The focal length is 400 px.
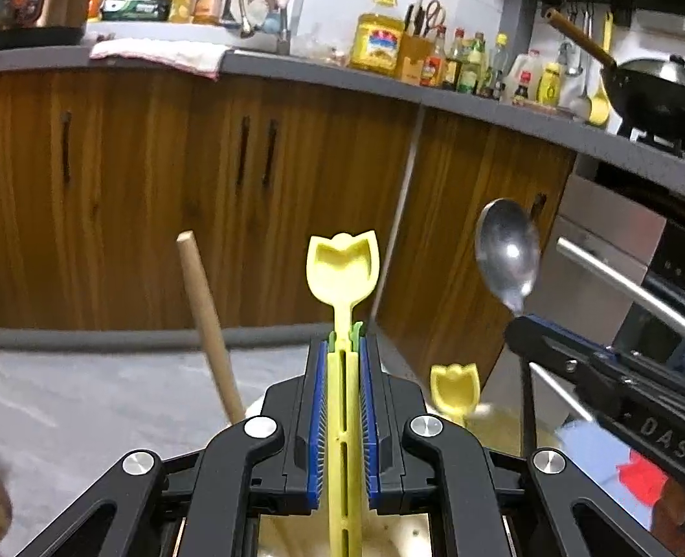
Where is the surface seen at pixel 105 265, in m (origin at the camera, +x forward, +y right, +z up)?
(0.842, -0.570, 0.024)

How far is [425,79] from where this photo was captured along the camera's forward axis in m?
1.193

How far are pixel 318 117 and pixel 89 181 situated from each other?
54.5cm

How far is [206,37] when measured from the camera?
1.115m

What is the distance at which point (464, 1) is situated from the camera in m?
1.111

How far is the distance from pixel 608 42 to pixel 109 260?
1.520 meters

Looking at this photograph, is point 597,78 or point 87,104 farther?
point 597,78

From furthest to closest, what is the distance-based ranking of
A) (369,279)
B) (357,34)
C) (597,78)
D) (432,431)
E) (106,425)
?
1. (357,34)
2. (597,78)
3. (106,425)
4. (369,279)
5. (432,431)

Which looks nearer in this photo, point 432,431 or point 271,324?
point 432,431

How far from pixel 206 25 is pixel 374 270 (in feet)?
4.487

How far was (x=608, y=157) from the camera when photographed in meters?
0.476

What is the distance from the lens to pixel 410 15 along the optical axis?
117.3cm

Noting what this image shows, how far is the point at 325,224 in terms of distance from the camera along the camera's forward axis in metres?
1.019

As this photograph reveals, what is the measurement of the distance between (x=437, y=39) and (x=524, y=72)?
31.4 centimetres

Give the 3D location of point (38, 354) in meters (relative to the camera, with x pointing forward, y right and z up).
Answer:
(0.874, -0.858, -0.231)

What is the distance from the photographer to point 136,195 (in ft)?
2.606

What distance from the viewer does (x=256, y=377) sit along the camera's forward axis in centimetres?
106.4

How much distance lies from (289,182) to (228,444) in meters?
0.894

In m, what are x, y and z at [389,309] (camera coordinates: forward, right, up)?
(1.153, 0.136, -0.092)

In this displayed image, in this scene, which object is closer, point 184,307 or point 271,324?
point 184,307

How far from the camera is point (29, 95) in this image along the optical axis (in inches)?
22.75

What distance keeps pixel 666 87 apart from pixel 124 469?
34.46 inches

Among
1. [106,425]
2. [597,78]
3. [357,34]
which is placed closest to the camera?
[106,425]
